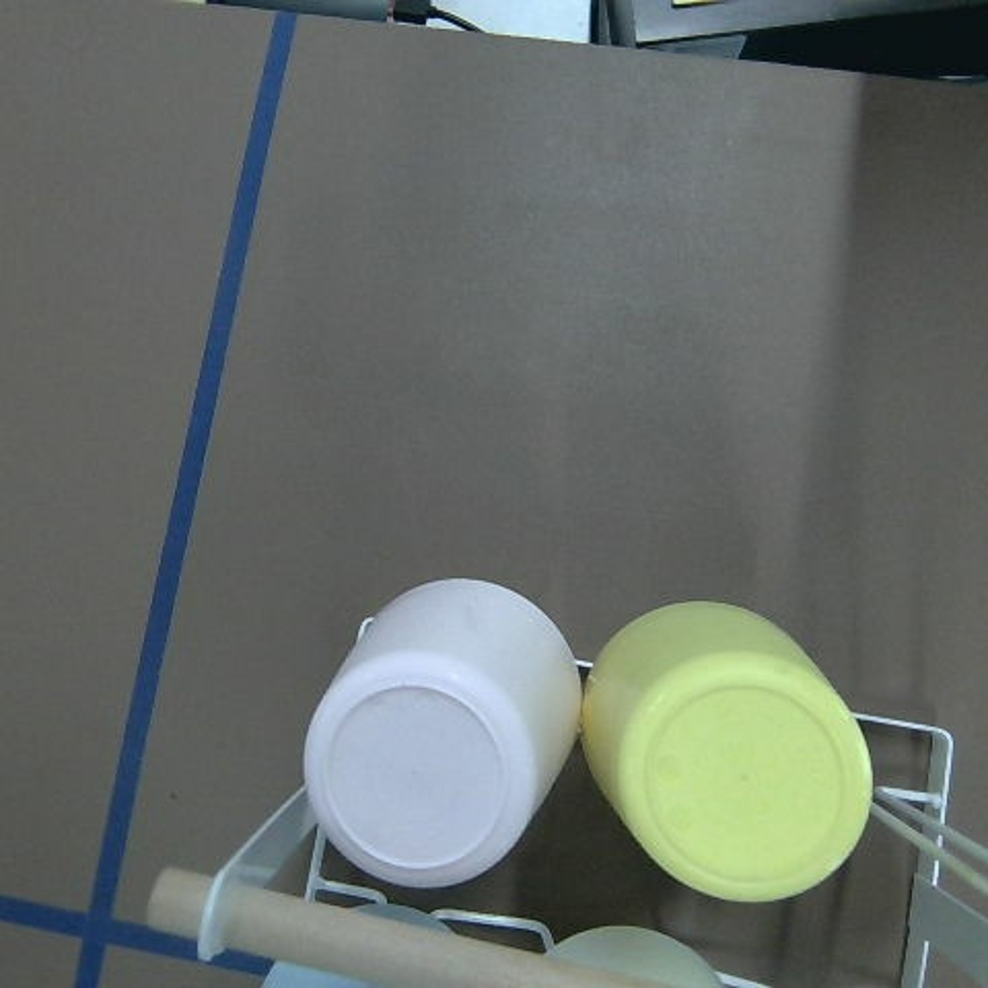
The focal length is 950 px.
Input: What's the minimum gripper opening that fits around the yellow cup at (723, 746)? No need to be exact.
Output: 6 cm
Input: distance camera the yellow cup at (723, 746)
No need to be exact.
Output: 22 cm
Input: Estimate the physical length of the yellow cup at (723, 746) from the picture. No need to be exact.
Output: 8 cm
